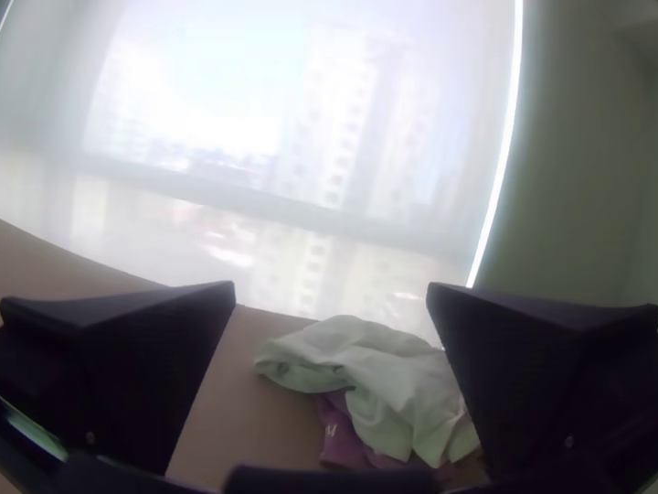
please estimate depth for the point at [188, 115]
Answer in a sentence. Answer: The point at [188, 115] appears at a camera distance of 67.6 cm.
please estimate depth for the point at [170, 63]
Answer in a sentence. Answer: The point at [170, 63] appears at a camera distance of 63.3 cm.
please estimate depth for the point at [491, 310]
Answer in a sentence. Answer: The point at [491, 310] appears at a camera distance of 7.1 cm.
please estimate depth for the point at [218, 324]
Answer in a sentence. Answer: The point at [218, 324] appears at a camera distance of 9.5 cm.
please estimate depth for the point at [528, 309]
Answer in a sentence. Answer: The point at [528, 309] appears at a camera distance of 6.0 cm.
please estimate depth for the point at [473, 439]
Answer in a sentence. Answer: The point at [473, 439] appears at a camera distance of 23.1 cm.
